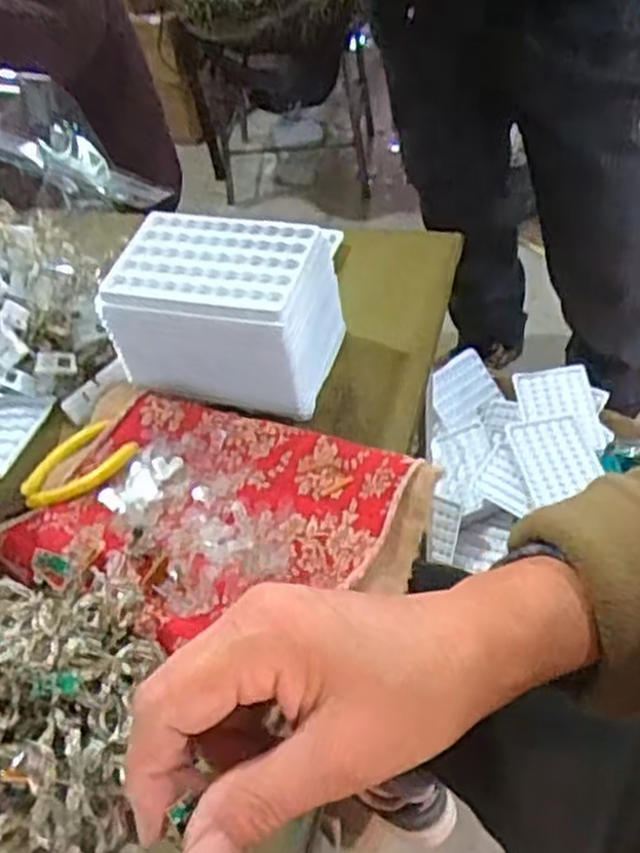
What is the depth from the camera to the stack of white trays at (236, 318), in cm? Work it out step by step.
Edge pixels: (97, 313), (343, 313)
Actual size across the view ~ 16.3 cm
Apparent size = 343 - 97 = 246 px
Focal length ~ 790 px
Depth = focal length * actual size / apparent size = 790 * 16.3 / 246 = 52.3 cm
